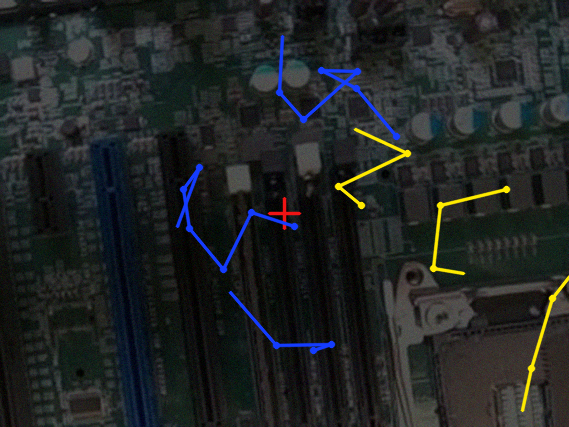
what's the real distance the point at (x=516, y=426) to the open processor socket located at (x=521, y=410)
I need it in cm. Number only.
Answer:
0.5
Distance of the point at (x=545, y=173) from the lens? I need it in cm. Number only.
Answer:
21.1
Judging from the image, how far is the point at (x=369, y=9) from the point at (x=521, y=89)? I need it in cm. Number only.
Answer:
5.3
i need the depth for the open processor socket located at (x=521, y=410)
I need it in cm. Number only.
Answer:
21.4
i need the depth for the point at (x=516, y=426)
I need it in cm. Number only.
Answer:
21.4
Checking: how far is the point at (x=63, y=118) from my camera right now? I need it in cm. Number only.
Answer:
21.0
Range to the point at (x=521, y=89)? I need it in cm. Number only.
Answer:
21.9
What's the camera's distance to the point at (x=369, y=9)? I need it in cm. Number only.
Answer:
21.4
